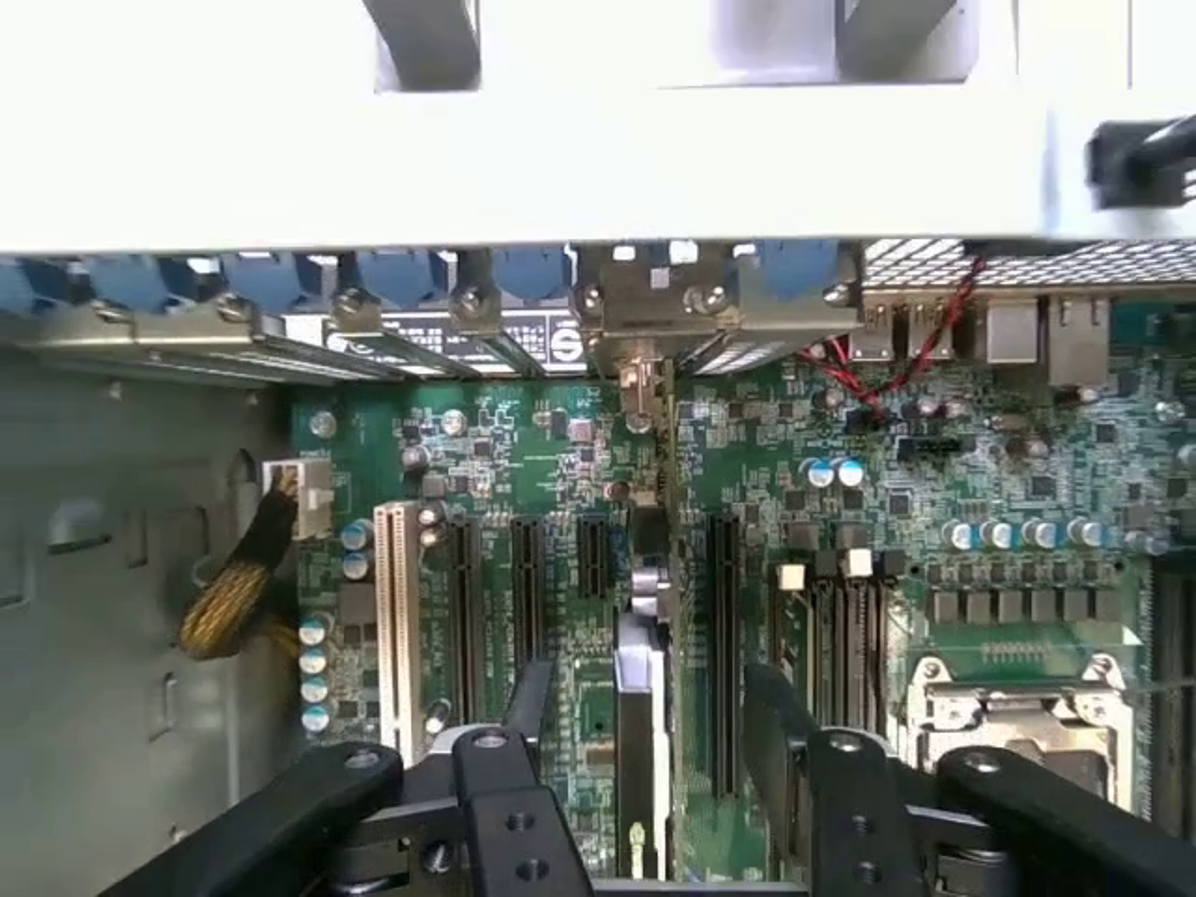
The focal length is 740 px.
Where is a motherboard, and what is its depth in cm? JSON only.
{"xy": [940, 552], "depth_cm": 23.4}
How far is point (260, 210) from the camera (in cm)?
8.2
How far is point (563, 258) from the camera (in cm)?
11.2
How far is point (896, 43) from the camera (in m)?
0.24
